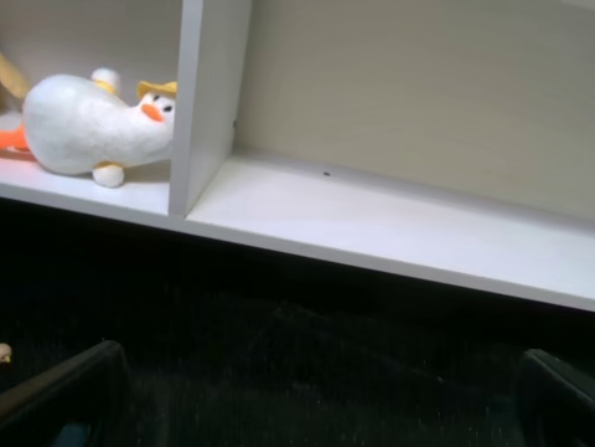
<question>how far ahead of the gripper tips is the white duck along its axis</question>
<answer>Around 8.2 in</answer>
<question>What's the left-right separation from the fingertips to the white duck?</question>
<answer>Left 6.7 in</answer>
